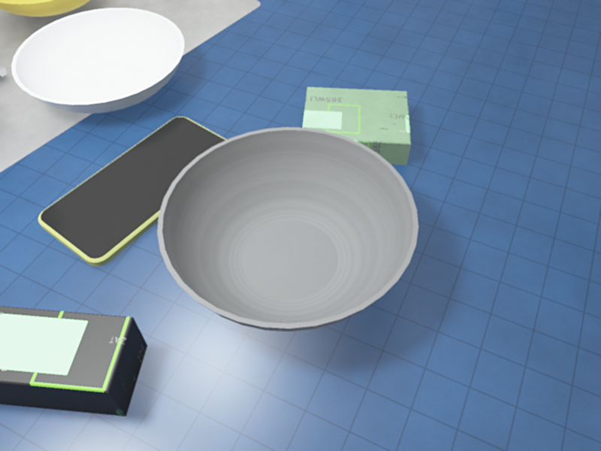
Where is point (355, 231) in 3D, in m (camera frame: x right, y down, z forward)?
(0.040, 0.004, 0.384)

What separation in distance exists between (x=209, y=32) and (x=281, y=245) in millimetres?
301

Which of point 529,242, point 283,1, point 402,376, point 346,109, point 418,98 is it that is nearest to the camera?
point 402,376

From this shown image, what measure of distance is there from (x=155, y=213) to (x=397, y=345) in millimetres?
201

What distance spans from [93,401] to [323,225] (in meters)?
0.19

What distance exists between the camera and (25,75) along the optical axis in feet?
1.57

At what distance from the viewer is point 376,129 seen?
0.43 meters

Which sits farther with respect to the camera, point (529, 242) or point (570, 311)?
point (529, 242)

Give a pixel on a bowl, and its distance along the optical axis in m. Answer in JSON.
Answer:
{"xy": [99, 59], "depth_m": 0.532}

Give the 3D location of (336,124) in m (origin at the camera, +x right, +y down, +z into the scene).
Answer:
(0.030, -0.084, 0.437)

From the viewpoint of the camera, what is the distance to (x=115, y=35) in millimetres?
539

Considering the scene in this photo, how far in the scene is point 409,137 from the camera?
42.7cm

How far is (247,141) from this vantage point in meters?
0.39

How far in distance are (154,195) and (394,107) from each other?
0.21m

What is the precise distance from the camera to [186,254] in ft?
1.14

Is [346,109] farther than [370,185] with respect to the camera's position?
Yes

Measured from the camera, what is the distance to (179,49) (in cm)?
49.4

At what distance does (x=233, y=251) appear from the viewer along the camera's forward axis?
380mm
